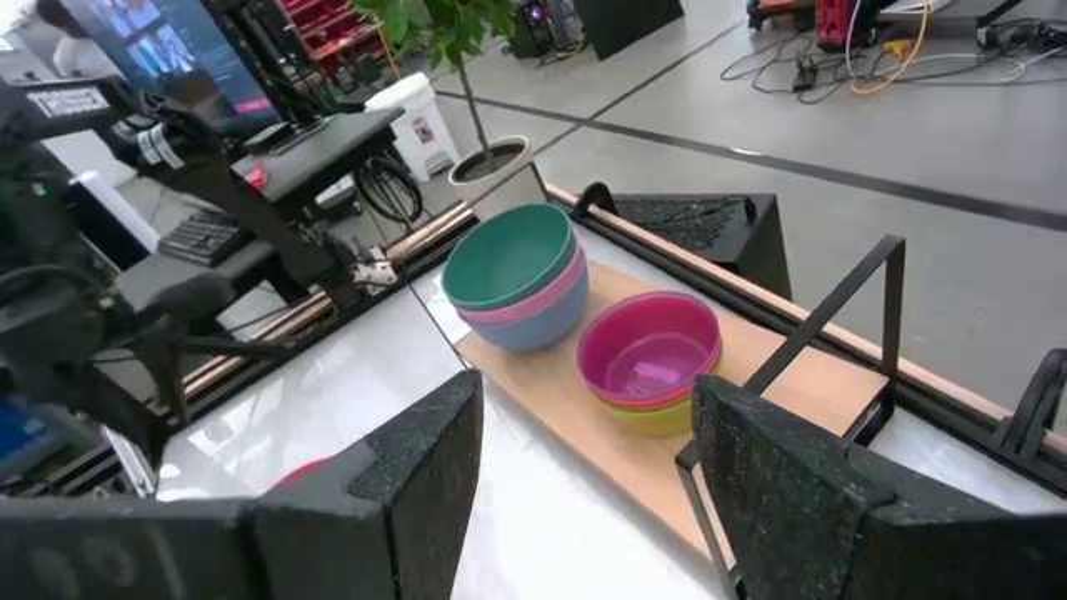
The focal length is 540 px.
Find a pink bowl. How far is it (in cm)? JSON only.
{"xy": [530, 305], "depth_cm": 51.4}
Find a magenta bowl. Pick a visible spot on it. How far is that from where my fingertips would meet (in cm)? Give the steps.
Where the fingertips would meet: at (592, 394), depth ≈ 10.9 cm
Magenta bowl: at (651, 344), depth ≈ 49.5 cm
Forward = object depth - fingertip depth = 49.5 - 10.9 = 38.6 cm
Right of the fingertips ≈ 9.1 cm
Down from the fingertips ≈ 2.0 cm
Distance = √(forward² + right² + down²) = √(38.6² + 9.1² + 2.0²) = 39.7 cm
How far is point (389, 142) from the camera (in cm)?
131.8
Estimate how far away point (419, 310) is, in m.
0.846
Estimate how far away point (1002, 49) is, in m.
2.373
